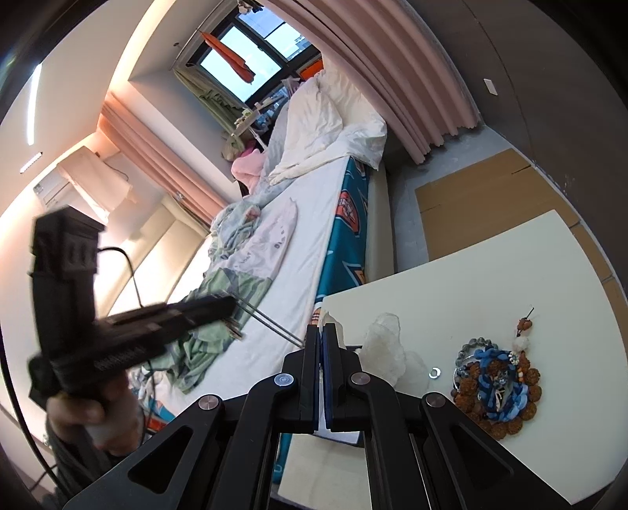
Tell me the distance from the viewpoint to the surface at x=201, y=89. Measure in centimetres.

roughly 159.1 cm

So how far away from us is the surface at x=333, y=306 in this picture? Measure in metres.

roughly 0.433 m

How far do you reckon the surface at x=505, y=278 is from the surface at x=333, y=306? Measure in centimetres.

roughly 29.0 cm

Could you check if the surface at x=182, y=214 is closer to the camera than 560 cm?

yes

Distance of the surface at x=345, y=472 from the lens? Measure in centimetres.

roughly 21.3 cm

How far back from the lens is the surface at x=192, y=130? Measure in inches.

roughly 71.1 in

